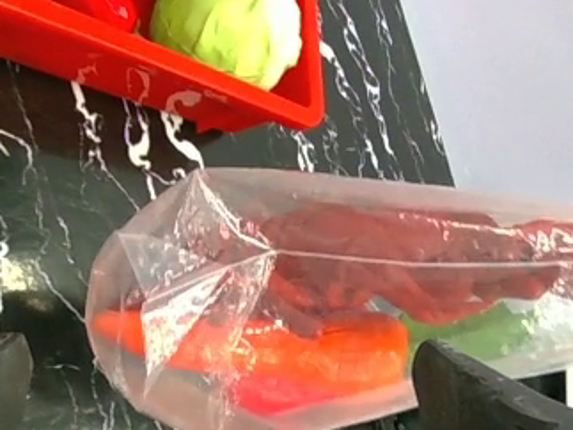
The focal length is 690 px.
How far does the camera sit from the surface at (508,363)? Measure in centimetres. 23.2 cm
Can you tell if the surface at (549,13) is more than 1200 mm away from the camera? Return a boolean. false
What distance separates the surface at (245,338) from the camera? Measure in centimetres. 23.6 cm
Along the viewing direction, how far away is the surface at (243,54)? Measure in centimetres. 43.9 cm
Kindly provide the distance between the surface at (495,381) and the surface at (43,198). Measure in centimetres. 32.8 cm
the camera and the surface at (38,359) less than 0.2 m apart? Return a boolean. false
